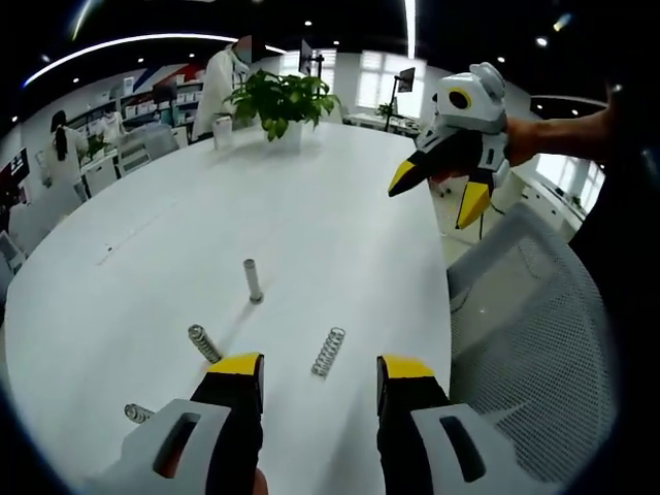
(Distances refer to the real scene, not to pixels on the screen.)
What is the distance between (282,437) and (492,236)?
344 mm

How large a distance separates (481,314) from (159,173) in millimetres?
970

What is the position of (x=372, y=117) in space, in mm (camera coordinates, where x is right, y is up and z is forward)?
(885, 2576, 3340)

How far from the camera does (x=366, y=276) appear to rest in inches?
11.14

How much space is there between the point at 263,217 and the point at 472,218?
0.327 m

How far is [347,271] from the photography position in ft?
0.944

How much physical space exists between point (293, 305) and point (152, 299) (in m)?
0.192

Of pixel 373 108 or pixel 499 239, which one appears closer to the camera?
pixel 499 239

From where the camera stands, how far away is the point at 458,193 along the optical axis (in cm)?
296.0

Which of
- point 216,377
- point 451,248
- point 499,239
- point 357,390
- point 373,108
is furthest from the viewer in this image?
point 373,108

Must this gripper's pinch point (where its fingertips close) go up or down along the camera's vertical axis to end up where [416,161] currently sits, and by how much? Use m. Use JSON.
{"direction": "up", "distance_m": 0.166}

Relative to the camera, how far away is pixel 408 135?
2522 mm

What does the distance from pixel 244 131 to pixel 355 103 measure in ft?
14.318

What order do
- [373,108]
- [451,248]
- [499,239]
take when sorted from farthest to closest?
[373,108], [451,248], [499,239]

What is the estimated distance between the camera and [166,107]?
2748 millimetres

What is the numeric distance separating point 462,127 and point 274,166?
0.532 m

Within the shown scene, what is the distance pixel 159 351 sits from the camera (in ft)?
0.555

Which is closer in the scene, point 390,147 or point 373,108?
point 390,147

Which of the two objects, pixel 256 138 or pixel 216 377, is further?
pixel 256 138

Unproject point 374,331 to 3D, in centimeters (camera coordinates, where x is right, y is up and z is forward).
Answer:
(5.4, -8.0, 22.1)

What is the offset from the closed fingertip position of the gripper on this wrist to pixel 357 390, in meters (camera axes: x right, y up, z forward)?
(0.026, -0.062, 0.055)

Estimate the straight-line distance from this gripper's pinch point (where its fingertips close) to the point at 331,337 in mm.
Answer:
95

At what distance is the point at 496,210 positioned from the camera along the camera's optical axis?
2.706 metres

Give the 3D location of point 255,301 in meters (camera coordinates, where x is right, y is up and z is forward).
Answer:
(-0.080, -0.051, 0.239)

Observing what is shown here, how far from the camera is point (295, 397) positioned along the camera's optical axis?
16.2 centimetres

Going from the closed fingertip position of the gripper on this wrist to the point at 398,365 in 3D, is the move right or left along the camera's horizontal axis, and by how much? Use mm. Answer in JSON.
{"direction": "right", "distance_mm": 31}

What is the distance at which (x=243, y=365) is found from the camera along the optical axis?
91mm
